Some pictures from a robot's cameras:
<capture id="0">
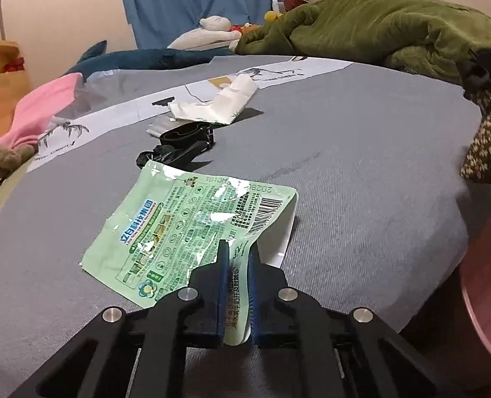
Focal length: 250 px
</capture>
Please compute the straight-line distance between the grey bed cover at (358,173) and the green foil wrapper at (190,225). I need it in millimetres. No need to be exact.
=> 135
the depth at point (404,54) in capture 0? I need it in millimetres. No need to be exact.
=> 429
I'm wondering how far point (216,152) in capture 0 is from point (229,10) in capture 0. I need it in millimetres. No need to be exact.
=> 2089
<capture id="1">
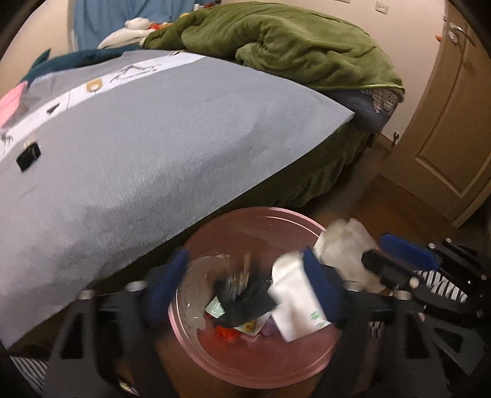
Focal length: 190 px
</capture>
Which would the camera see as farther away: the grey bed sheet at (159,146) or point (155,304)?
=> grey bed sheet at (159,146)
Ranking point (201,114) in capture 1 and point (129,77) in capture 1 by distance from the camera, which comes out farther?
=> point (129,77) in capture 1
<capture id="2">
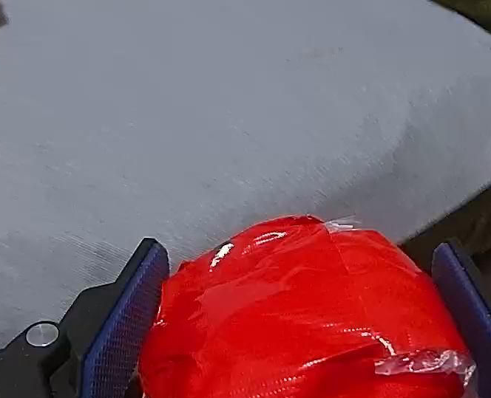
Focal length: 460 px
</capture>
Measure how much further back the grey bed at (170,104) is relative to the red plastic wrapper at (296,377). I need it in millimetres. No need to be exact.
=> 213
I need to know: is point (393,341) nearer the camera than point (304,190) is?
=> Yes.
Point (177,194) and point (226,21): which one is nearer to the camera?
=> point (177,194)
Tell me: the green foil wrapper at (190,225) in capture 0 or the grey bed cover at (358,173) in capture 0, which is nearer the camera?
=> green foil wrapper
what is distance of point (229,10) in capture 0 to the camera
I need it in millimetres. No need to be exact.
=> 1637
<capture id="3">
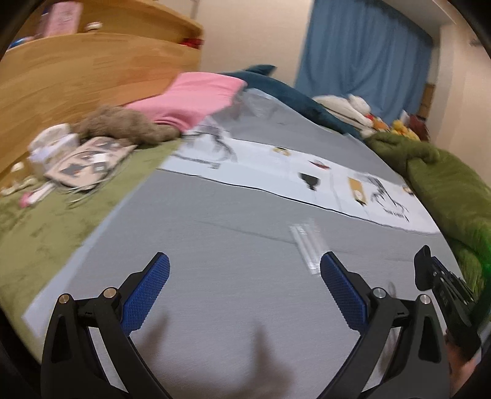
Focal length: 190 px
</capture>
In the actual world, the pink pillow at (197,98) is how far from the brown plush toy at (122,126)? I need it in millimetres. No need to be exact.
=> 372
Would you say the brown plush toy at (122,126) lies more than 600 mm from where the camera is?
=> No.
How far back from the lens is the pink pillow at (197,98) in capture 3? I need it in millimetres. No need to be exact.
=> 677
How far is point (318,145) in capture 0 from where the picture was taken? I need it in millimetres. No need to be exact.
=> 235
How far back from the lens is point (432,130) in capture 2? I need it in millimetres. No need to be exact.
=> 306
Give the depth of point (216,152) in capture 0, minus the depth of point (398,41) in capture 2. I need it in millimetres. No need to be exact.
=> -112
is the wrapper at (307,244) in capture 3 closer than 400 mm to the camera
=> Yes.
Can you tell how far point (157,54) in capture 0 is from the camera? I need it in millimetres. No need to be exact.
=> 1062
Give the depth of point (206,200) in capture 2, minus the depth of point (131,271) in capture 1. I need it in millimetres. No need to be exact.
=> 78
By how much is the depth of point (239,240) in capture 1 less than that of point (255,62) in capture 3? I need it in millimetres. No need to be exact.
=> 720
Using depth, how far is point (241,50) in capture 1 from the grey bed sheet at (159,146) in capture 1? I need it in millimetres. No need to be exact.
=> 420
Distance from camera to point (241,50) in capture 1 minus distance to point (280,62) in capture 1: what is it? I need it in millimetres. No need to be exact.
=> 88
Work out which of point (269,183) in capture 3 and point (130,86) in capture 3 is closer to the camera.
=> point (269,183) in capture 3
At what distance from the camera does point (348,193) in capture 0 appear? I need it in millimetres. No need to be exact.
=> 167
